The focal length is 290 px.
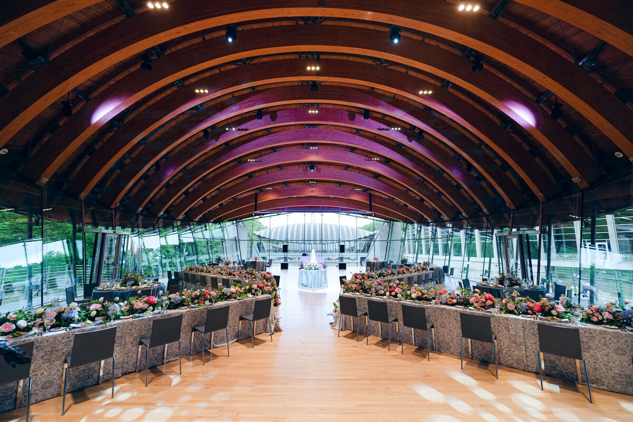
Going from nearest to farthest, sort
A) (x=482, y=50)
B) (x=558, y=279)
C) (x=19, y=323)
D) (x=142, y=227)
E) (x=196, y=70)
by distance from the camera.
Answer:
1. (x=19, y=323)
2. (x=482, y=50)
3. (x=196, y=70)
4. (x=558, y=279)
5. (x=142, y=227)

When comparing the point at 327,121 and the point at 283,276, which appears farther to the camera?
the point at 283,276

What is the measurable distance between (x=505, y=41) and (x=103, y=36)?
8.10 metres

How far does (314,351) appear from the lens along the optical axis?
611cm

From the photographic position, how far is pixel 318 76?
821 cm

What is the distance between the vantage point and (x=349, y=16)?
5633 millimetres

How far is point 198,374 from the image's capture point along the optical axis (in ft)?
16.4

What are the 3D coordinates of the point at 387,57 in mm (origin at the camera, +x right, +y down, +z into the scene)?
(1719, -3685, 6961)

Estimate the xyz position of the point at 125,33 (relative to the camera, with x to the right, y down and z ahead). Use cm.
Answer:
(-382, -355, 579)

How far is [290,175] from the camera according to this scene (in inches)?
691

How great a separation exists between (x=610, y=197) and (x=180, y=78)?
1169cm

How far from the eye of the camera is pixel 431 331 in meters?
6.18

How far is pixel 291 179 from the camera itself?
58.0 feet

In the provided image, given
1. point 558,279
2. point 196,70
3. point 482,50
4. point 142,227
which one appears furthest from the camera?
point 142,227

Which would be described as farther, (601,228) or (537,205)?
(537,205)

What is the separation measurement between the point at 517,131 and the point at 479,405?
877 cm

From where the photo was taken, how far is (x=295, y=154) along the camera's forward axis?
14.7m

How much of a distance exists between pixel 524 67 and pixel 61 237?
13.2 m

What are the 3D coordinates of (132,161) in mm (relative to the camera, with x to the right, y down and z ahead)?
(-7320, -1979, 11492)

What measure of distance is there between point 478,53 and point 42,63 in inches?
365

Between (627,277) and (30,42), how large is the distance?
13.5 meters

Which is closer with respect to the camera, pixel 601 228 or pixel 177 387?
pixel 177 387

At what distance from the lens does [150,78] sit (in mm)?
7301
